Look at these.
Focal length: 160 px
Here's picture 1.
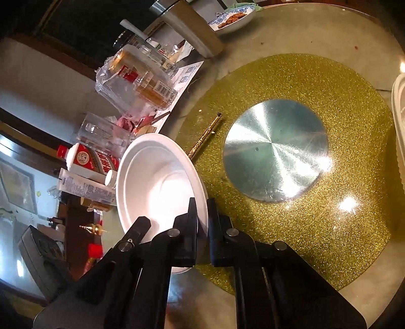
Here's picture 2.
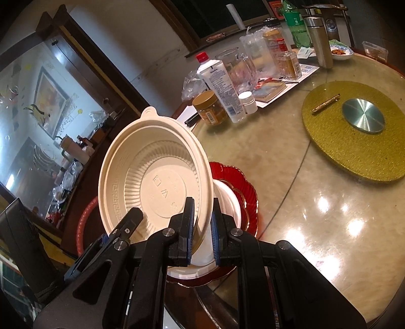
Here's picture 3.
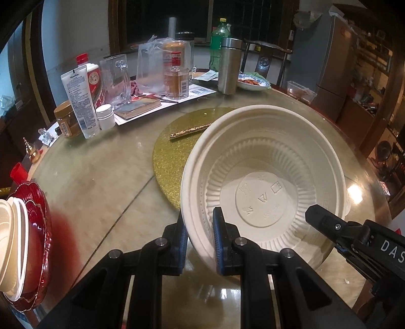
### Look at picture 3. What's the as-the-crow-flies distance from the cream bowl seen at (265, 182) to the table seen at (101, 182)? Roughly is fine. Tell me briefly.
It comes to 10 in.

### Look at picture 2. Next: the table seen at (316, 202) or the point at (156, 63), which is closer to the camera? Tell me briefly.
The table seen at (316, 202) is in front.

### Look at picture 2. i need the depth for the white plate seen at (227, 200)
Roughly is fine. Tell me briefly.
It's about 7 in away.

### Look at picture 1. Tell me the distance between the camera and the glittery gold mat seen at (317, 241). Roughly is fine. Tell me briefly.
Its depth is about 4 in.

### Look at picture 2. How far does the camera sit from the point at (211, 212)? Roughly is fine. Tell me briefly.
Roughly 4 in from the viewpoint.

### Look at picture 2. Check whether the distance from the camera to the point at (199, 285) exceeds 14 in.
Nope

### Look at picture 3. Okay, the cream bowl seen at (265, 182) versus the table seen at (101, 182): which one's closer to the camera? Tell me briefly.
The cream bowl is nearer.

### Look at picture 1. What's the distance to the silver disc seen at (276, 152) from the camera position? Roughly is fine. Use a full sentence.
The camera is 6 in from the silver disc seen at (276, 152).

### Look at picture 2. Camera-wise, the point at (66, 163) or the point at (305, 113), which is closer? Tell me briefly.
Pretty sure it's the point at (305, 113).

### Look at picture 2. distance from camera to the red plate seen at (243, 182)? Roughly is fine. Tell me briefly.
8 in from the camera.

